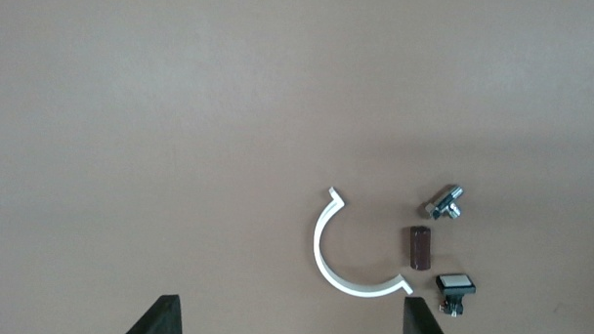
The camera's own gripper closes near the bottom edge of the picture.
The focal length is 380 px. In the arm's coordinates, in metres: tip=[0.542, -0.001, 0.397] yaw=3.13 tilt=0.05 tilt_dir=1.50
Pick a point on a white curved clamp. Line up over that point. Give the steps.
White curved clamp: at (330, 274)
Going straight down, the gripper lands at: (309, 180)
Error right in the picture ≈ 0.028 m
Error up in the picture ≈ -0.144 m
Picture right, in the arm's axes = (cos(yaw), sin(yaw)) = (cos(3.13), sin(3.13)) = (-1.000, 0.012)
Picture up, in the arm's axes = (-sin(yaw), cos(yaw)) = (-0.012, -1.000)
Move = error right · picture right + error up · picture up = 0.028 · (-1.000, 0.012) + (-0.144) · (-0.012, -1.000) = (-0.026, 0.144) m
Target = tip + move = (0.542, -0.001) + (-0.026, 0.144) = (0.516, 0.143) m
Distance to move = √((-0.026)² + 0.144²) = 0.146 m
Lined up to begin with (within 0.02 m)? 0.146 ≥ 0.02, so no
